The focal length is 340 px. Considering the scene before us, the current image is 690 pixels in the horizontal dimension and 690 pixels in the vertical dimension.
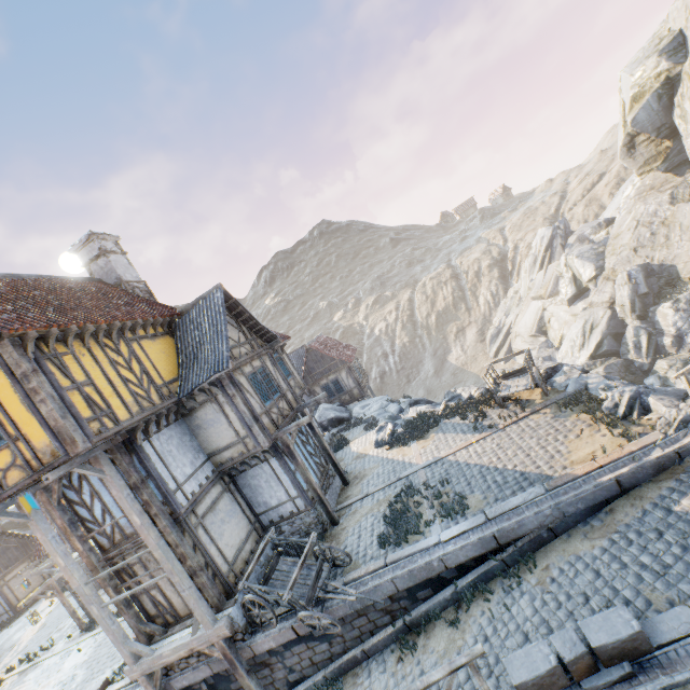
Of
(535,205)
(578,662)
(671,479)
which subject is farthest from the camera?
(535,205)

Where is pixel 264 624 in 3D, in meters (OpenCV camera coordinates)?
(-2.31, 8.06, 9.94)

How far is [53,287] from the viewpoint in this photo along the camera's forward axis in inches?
446

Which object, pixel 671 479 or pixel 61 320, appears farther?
pixel 61 320

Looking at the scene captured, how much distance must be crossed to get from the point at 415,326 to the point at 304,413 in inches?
1848

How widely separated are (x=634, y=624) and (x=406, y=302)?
63050mm

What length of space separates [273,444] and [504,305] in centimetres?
4388

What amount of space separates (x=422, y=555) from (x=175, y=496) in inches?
285

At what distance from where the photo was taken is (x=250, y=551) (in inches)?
470

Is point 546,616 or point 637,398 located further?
point 637,398

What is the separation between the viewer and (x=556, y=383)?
13.4 meters

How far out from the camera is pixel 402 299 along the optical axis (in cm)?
7031

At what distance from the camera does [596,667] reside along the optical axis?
5.07 m

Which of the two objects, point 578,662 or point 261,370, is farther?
point 261,370

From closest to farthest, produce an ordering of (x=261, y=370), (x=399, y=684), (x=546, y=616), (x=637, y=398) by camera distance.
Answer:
(x=546, y=616) < (x=399, y=684) < (x=637, y=398) < (x=261, y=370)

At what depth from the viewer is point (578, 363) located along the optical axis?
93.7 feet

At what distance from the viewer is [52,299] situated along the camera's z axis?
10359 mm

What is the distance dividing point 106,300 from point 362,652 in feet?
44.8

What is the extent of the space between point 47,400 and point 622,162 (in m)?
41.2

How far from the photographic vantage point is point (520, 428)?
1209 cm

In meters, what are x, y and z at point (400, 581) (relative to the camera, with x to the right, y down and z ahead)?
(1.44, 6.15, 8.97)

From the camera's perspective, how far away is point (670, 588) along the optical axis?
6.24 meters

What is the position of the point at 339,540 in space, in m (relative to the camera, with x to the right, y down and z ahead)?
(-0.20, 6.73, 11.86)
